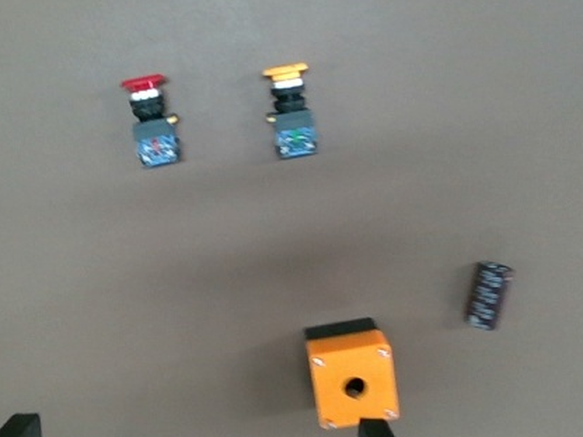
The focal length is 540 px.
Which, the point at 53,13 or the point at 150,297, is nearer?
the point at 53,13

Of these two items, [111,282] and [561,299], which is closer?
[111,282]

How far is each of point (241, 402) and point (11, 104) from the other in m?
0.377

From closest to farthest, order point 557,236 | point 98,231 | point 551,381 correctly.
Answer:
point 98,231
point 557,236
point 551,381

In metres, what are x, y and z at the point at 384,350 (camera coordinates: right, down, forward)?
(0.084, 0.121, 0.502)

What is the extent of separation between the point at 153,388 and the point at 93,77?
1.052 feet

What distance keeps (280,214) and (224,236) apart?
5.8 cm

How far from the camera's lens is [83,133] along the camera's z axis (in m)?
0.492

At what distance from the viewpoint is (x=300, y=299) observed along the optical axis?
1.805 feet

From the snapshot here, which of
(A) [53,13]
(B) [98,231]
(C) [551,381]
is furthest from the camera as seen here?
(C) [551,381]

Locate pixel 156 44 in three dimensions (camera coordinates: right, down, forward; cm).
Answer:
(-12.2, -15.6, 48.1)

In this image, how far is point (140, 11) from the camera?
0.473 metres

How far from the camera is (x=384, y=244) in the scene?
54.4cm

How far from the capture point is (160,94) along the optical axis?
47.0 centimetres

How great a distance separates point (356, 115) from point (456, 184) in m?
0.118

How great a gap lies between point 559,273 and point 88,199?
47.3 cm

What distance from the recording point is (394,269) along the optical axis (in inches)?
21.70

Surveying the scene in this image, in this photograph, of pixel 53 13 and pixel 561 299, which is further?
pixel 561 299

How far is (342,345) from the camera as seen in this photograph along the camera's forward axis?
513 millimetres

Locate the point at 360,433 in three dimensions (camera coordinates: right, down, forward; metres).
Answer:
(0.018, 0.057, 0.144)

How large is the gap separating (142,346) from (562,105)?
46.9cm

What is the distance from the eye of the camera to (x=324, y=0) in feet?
1.595

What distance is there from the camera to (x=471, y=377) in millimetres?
587
